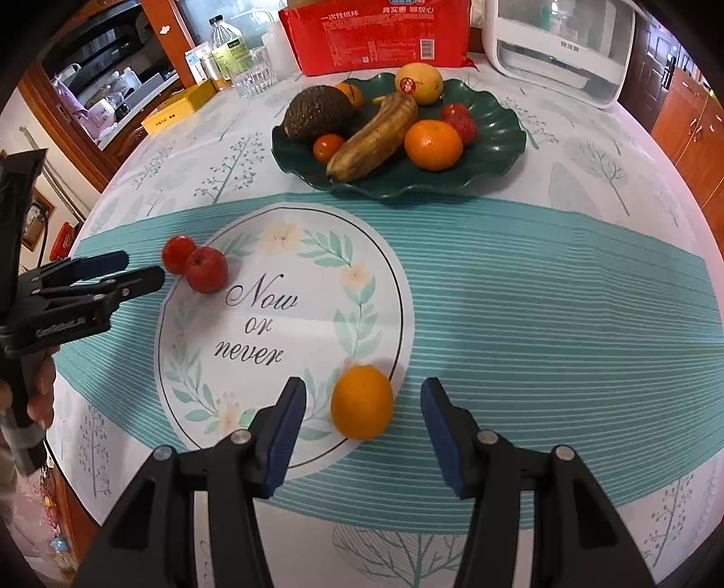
Query: With equal real widths, which would appear narrower in the image: the avocado or the small orange near column 362, row 402?
(A) the avocado (B) the small orange
Result: A
Query: Should the photographer's focus distance for the small orange near column 362, row 402 be set farther or nearer compared with that for the banana?
(A) nearer (B) farther
Result: A
Query: A scanner reads this picture one horizontal line at a time, beginning with the bottom line. Which of the avocado or the small orange near column 362, row 402 does it reach first?
(A) the avocado (B) the small orange
Result: B
